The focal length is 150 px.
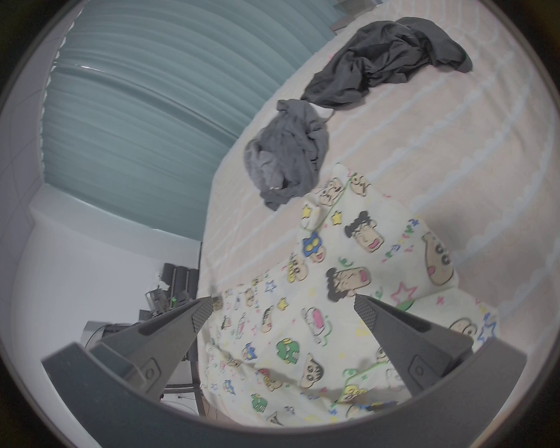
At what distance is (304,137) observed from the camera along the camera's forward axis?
0.261 metres

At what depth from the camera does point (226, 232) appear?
55.8 cm

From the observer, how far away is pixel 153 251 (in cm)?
164.2

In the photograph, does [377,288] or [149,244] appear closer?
[377,288]

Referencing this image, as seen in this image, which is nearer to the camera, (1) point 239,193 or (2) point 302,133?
(2) point 302,133

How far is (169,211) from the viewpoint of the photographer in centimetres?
172.2

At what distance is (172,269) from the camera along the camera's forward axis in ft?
5.615

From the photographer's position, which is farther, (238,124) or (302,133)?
(238,124)

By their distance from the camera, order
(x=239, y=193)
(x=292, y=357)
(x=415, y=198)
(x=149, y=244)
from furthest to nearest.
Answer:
(x=149, y=244)
(x=239, y=193)
(x=292, y=357)
(x=415, y=198)

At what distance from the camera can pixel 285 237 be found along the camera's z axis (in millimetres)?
303

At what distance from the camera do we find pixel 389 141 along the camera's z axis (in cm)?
18.9

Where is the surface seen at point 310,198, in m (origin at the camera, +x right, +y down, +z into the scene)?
(0.060, -0.049, 0.284)

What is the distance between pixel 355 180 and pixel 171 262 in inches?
90.22

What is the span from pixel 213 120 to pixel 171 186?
0.905m

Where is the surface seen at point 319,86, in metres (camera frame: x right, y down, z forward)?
(0.104, -0.355, 0.299)

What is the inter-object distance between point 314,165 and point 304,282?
8.56 inches

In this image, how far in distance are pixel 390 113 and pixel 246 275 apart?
46.6 cm

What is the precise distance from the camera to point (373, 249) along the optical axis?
172 millimetres

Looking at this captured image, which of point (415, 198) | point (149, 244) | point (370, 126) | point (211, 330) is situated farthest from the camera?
point (149, 244)

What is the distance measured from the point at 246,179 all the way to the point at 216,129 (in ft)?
3.195

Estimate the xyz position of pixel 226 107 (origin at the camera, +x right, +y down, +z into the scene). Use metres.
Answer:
(-0.441, -0.975, 1.031)

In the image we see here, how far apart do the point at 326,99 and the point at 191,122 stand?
4.285 feet

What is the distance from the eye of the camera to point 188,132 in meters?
1.102
